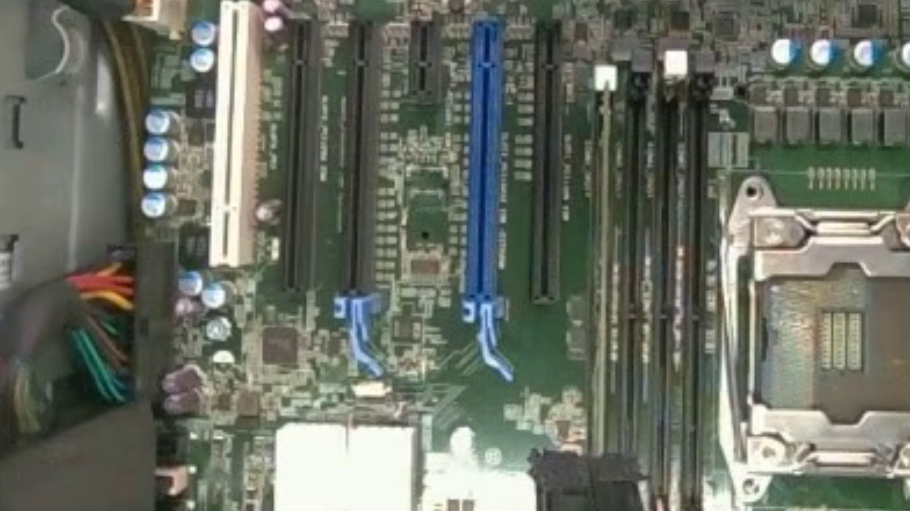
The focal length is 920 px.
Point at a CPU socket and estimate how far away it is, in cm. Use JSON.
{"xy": [846, 340], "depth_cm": 29.2}
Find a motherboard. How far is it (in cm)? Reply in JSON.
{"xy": [746, 207], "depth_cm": 29.7}
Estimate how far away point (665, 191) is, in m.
0.297
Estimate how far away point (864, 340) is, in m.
0.292
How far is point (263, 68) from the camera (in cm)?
31.0
